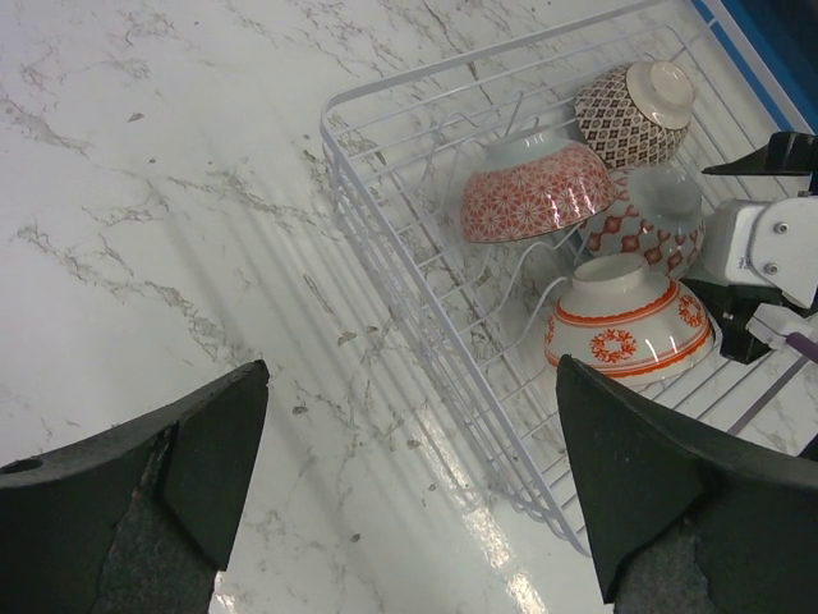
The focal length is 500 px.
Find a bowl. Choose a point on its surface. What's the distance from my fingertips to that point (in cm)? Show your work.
Where the fingertips would meet: at (410, 371), depth ≈ 14.9 cm
Bowl: at (626, 319), depth ≈ 31.0 cm
Forward = object depth - fingertip depth = 31.0 - 14.9 = 16.1 cm
Right of the fingertips ≈ 13.2 cm
Down from the fingertips ≈ -1.2 cm
Straight-line distance = √(forward² + right² + down²) = √(16.1² + 13.2² + (-1.2)²) = 20.9 cm
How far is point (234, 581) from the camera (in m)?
0.31
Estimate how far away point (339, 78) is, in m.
0.44
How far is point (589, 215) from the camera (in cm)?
32.3
